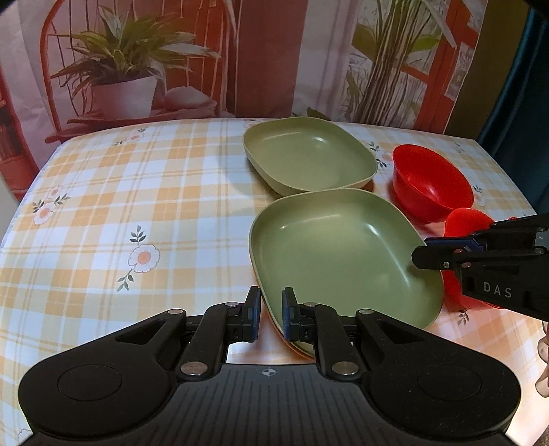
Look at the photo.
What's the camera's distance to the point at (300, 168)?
30.6 centimeters
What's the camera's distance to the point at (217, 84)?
42.2 centimeters
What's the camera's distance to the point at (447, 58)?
35.3 centimeters
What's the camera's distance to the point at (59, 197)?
25.5 centimeters
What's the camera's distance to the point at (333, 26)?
33.5 centimeters
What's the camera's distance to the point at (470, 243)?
15.5 centimeters
